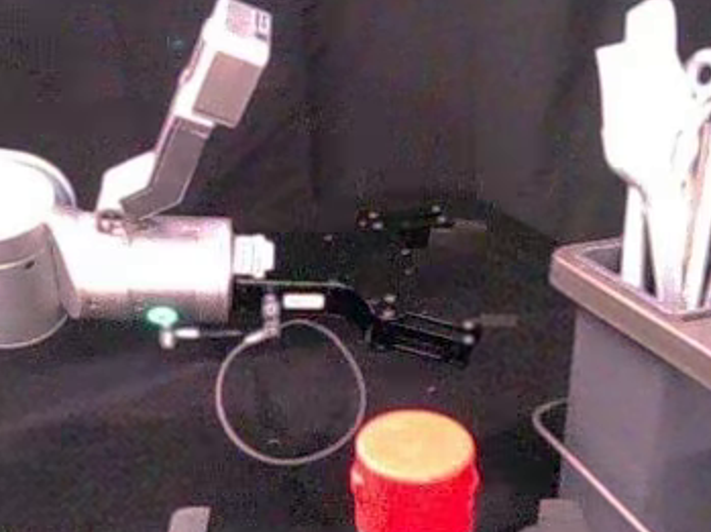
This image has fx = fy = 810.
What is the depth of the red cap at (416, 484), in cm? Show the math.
True span ~ 2.9 cm
Edges: (351, 484), (477, 484)
Apparent span = 477 - 351 = 126 px
Distance from the camera = focal length * true span / apparent span = 810 * 2.9 / 126 = 18.6 cm
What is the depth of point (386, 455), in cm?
18.5
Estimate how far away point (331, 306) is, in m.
0.422
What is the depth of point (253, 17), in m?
0.344
